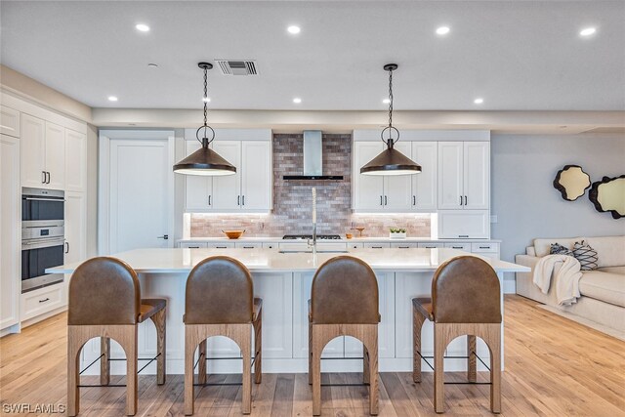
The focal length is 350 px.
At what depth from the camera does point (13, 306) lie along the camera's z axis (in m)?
3.46

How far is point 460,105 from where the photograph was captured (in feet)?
14.8

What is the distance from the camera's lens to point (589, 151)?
215 inches

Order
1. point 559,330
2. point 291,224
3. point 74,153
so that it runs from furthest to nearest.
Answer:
point 291,224 > point 74,153 > point 559,330

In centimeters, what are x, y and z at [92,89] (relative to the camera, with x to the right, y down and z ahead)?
(-245, -133, 391)

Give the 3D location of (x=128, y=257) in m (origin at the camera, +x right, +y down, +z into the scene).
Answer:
(-1.44, 0.38, 2.74)

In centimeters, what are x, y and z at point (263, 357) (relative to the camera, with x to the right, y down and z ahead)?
(-37, 113, 264)

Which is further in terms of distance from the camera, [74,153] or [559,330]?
[74,153]

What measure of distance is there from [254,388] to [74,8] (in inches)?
112

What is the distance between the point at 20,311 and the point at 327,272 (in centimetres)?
345

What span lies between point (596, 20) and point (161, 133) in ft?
15.8

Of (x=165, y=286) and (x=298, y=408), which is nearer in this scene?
(x=298, y=408)

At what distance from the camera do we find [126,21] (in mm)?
2480

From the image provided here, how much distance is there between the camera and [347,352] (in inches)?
104

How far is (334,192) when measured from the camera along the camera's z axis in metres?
5.45

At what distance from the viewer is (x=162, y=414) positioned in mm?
2105

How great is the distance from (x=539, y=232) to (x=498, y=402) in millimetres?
4210

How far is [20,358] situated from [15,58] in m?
2.59

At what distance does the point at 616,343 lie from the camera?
10.8ft

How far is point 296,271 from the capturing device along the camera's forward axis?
93.6 inches

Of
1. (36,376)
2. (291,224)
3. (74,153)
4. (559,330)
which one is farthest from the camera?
(291,224)

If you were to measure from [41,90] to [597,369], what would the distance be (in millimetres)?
5770

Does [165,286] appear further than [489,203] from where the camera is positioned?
No
